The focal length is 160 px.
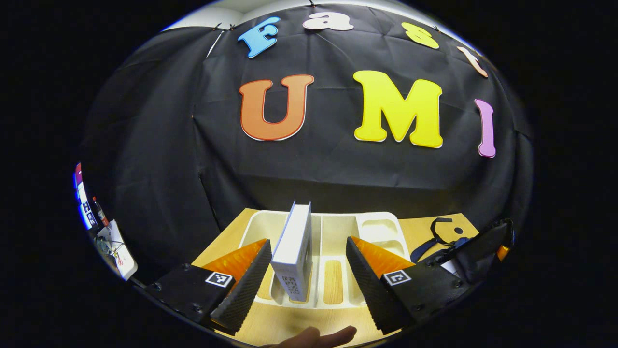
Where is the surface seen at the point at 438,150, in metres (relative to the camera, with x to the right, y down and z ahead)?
(0.472, -0.106, 0.399)

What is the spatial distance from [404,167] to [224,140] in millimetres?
699

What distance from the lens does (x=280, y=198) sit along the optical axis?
23.58 inches

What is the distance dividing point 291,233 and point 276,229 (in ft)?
0.552

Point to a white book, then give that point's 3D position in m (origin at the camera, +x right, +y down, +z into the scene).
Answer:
(292,251), at (-0.019, 0.104, 0.164)

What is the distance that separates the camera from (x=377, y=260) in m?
0.093

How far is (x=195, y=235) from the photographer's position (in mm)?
583

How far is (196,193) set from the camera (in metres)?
0.591

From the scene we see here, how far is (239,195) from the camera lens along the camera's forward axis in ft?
2.118

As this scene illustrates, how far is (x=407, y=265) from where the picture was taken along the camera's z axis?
74mm

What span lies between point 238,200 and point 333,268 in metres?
0.530

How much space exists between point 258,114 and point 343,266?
61.8cm

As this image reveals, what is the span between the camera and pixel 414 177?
458 mm

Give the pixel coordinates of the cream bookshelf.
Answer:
(374, 223)

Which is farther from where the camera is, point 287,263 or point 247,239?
point 247,239

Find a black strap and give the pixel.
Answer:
[436,239]

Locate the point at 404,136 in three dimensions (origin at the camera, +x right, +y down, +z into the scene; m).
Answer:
(0.325, -0.152, 0.428)

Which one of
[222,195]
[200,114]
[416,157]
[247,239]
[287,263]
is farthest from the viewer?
[222,195]

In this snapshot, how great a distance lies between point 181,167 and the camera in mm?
507

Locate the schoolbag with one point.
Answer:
(475, 244)

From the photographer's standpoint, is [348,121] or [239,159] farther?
[239,159]
